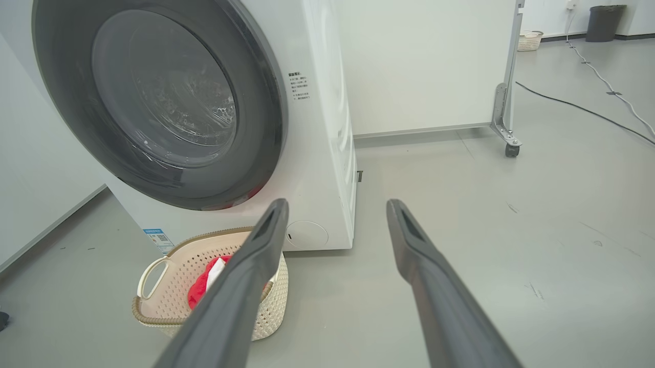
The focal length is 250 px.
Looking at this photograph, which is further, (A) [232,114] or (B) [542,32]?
(B) [542,32]

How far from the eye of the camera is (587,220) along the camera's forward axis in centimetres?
60.8

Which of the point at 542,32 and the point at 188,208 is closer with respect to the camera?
the point at 188,208

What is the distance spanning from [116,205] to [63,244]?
23.9 cm

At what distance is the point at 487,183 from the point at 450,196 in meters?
0.139

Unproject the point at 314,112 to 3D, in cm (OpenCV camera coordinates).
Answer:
(-2.1, -12.1, 43.5)

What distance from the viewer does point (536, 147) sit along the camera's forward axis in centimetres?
92.1

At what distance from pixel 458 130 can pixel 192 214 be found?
3.653ft

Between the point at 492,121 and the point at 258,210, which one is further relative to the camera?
the point at 492,121

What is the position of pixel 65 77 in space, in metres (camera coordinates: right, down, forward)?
(-0.478, -0.192, 0.437)

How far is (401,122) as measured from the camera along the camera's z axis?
41.20 inches

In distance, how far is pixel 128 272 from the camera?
0.749 metres

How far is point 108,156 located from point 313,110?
0.448 m

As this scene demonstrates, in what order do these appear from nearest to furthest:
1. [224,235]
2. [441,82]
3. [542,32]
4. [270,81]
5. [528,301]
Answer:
[270,81]
[528,301]
[224,235]
[441,82]
[542,32]

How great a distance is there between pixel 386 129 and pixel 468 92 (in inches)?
12.98

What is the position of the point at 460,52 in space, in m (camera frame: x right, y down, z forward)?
(0.461, -0.450, 0.860)

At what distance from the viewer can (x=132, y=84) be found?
19.40 inches

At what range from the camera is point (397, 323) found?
0.490 metres

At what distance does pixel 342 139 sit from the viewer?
2.015 ft

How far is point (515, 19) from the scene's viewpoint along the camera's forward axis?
77.6 centimetres

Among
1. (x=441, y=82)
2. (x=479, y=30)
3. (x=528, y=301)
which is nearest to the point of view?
(x=528, y=301)

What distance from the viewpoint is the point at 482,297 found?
0.503 m

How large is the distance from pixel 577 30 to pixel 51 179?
4.077 m
